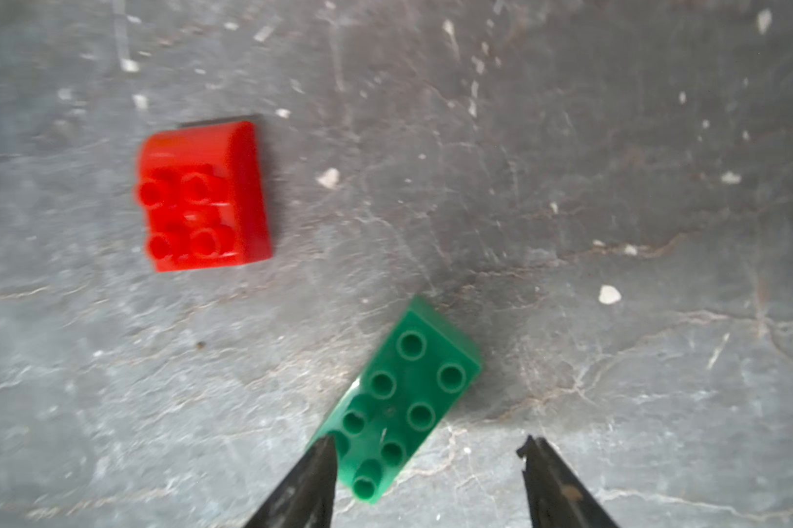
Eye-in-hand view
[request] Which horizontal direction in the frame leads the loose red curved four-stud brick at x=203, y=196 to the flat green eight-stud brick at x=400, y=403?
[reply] Right.
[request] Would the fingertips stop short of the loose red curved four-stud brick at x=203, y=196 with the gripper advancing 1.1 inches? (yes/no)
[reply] Yes.
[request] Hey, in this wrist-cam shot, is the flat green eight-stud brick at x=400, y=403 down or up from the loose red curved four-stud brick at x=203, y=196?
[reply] Down.
